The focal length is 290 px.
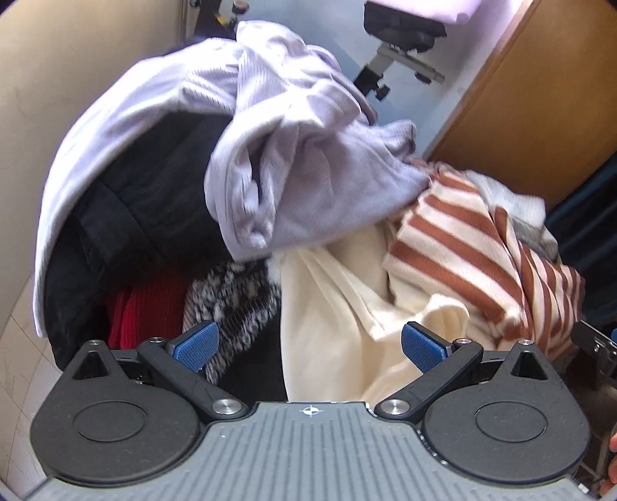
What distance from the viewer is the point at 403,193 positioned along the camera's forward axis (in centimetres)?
27.7

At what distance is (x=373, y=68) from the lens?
0.65 metres

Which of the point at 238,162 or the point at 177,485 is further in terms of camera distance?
the point at 238,162

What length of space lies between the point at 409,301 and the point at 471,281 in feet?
0.20

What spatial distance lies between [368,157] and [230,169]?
14.8 centimetres

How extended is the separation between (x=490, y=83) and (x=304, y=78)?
0.34 metres

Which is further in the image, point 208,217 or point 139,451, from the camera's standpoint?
point 208,217

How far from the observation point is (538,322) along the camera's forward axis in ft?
0.66

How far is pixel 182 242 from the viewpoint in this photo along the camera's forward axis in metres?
0.25

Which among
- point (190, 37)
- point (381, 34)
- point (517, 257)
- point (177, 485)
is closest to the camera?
point (177, 485)

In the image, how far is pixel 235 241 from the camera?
0.19 m

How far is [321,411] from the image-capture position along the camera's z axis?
0.199 ft

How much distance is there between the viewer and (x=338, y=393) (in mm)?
259

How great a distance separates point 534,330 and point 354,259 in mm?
195

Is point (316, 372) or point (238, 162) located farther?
point (316, 372)

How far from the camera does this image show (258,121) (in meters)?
0.20

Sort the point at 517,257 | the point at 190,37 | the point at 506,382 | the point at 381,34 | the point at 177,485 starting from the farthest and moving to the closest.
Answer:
the point at 190,37
the point at 381,34
the point at 517,257
the point at 506,382
the point at 177,485

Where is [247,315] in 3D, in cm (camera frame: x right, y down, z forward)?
(-6.1, 5.9, 27.6)

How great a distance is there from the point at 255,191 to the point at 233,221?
0.094 ft

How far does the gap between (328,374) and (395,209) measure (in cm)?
17.3

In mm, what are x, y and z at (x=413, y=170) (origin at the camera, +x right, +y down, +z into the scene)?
(113, -93, 287)

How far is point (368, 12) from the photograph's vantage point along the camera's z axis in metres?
0.53

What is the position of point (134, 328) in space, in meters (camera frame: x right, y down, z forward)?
(-0.189, 0.079, 0.263)
